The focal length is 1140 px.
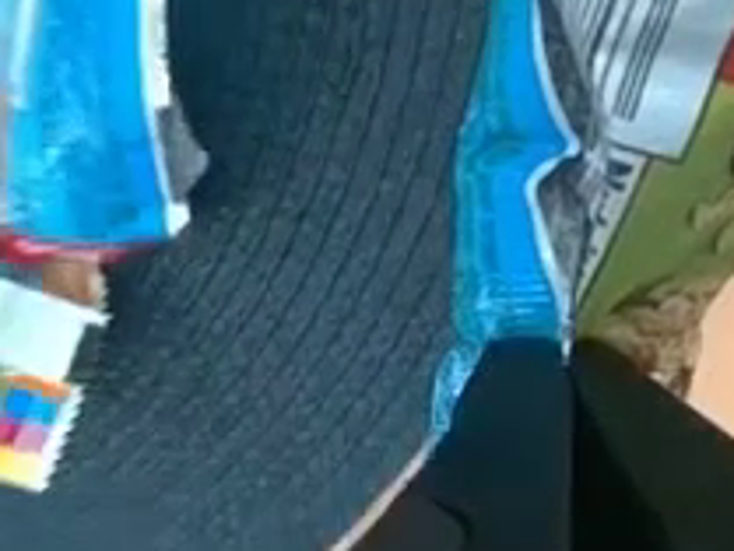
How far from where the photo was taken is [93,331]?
7.95 inches

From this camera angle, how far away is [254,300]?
0.21 meters

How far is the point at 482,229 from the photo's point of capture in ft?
0.34

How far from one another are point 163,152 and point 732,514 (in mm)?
128

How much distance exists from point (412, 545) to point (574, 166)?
0.142 feet

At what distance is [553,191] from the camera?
10.0 cm

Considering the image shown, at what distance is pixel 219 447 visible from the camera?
0.22m

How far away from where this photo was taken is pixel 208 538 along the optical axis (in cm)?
22.9

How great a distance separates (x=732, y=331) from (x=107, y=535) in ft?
0.42

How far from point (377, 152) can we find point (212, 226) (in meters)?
0.03

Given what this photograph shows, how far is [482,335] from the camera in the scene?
0.10 metres

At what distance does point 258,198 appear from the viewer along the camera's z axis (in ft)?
0.67

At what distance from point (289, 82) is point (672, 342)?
0.11m

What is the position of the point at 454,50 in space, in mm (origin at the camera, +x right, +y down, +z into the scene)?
(15, -38, 191)

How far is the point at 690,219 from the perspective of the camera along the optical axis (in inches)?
3.97

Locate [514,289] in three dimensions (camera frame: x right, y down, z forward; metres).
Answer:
(0.013, 0.001, 0.101)

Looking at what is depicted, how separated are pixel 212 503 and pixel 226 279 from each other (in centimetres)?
4.7

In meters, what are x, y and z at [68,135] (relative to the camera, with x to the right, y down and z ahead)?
(-0.046, -0.022, 0.179)
